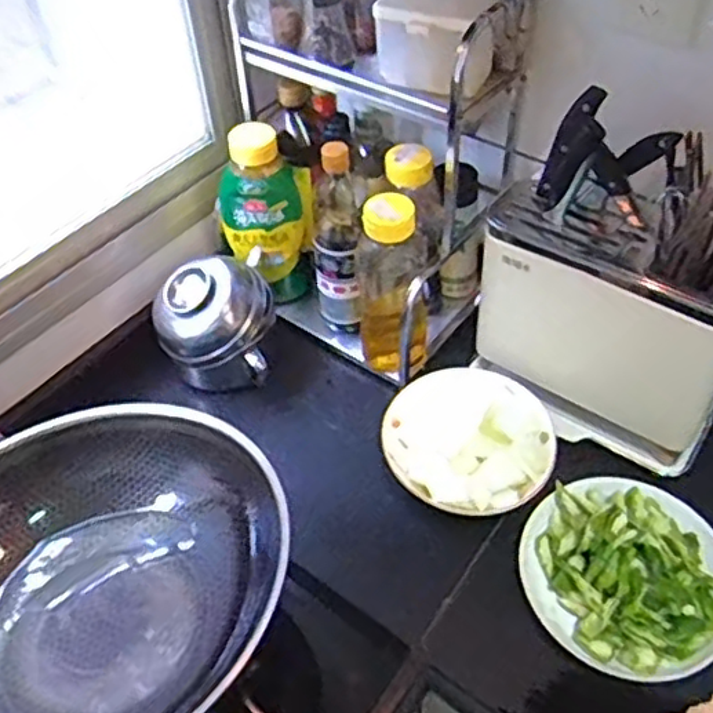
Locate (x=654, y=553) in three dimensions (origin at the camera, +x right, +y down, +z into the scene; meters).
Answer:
(0.279, 0.183, 0.744)

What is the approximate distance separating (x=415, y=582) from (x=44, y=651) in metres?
0.337

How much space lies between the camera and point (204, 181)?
38.99 inches

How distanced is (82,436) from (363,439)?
0.345 metres

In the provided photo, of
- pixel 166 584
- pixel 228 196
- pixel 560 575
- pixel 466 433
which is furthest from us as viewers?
pixel 228 196

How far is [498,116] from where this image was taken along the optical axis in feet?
2.971

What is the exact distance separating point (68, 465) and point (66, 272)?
345 millimetres

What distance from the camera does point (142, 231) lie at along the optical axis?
1.002 metres

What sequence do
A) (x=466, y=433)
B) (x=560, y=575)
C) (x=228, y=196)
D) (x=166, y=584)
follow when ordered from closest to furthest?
1. (x=166, y=584)
2. (x=560, y=575)
3. (x=466, y=433)
4. (x=228, y=196)

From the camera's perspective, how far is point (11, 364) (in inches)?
37.51

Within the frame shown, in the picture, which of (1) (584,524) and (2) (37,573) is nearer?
(2) (37,573)

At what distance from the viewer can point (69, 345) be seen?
99.1 cm

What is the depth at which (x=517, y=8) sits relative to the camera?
2.463 feet

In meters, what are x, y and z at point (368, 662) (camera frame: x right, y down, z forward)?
(0.012, 0.277, 0.744)

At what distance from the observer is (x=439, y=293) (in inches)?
40.25

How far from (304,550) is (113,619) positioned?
0.658 feet

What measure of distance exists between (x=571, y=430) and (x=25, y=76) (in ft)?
3.382

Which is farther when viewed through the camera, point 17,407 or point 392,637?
point 17,407

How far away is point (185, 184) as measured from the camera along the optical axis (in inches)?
38.92

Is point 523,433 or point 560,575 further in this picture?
point 523,433

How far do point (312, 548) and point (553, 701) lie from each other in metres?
0.263

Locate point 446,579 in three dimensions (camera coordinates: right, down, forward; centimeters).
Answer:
(8.9, 21.9, 79.5)

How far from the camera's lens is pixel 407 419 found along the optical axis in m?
0.871
